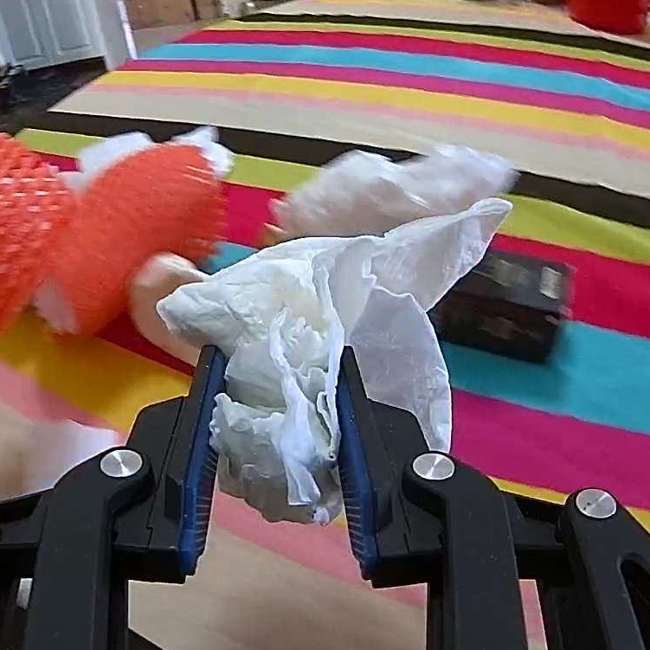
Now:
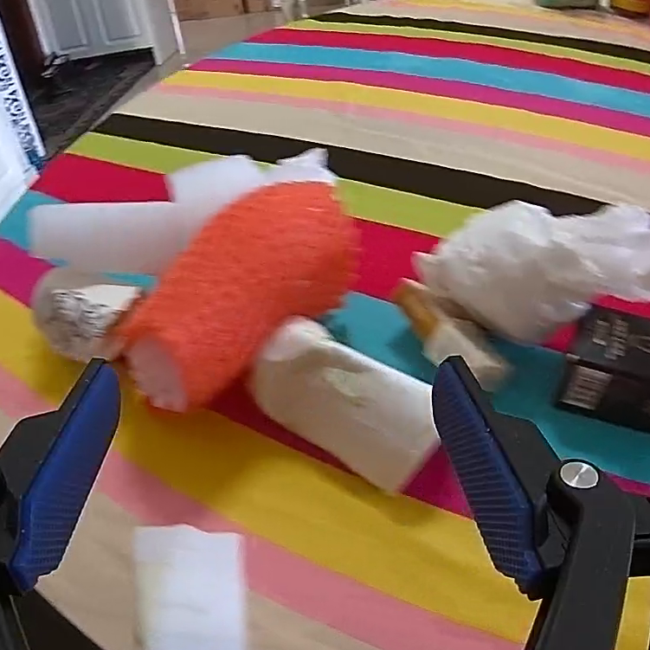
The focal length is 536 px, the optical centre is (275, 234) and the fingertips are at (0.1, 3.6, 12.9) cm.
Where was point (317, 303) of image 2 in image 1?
[183, 241]
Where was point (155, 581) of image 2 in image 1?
[35, 461]
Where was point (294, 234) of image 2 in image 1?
[160, 184]
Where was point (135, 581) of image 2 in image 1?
[22, 467]
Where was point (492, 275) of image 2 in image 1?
[331, 212]
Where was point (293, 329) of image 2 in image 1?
[160, 260]
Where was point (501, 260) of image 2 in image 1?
[337, 198]
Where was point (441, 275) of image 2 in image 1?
[292, 216]
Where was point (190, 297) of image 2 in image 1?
[75, 239]
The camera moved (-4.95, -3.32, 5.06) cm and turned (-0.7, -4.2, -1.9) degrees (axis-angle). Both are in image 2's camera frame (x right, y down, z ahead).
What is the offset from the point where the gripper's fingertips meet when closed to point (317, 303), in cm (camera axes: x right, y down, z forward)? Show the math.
Match in image 1: (183, 241)
Lens distortion: small
Corrected for the turn = (183, 241) rotated by (0.7, 4.2, 1.9) degrees = (223, 232)
Shift in x = 223 − 317 = -94 px
Pixels from centre = 223 − 275 = -52 px
Depth = (focal length × move right − pixels from centre × move ahead) / shift = (536 × (-4.95) − (-52) × 5.06) / (-94) = (-2653.2 − (-263.12)) / (-94) = -2390.08 / (-94) = 25.4 cm
Right of the camera = (x − centre x) × depth / focal length = (317 − 275) × 25.4 / 536 = 2.0 cm
Down from the camera = (y − centre y) × depth / focal length = (303 − 234) × 25.4 / 536 = 3.3 cm
Offset = (right, down, depth) − fingertips = (2.0, 3.3, 25.4) − (0.1, 3.6, 12.9) = (1.9, -0.3, 12.5) cm
Between the fingers? no
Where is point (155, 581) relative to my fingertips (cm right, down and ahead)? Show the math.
Match in image 1: (35, 461)
Lens distortion: too large to triangulate
Depth by eye ≈ 16.7 cm
Right of the camera ≈ -4.5 cm
Down from the camera ≈ 13.0 cm
Offset = (right, down, depth) − fingertips = (-4.5, 13.0, 16.7) − (0.1, 3.6, 12.9) = (-4.6, 9.4, 3.8) cm
Between the fingers? no
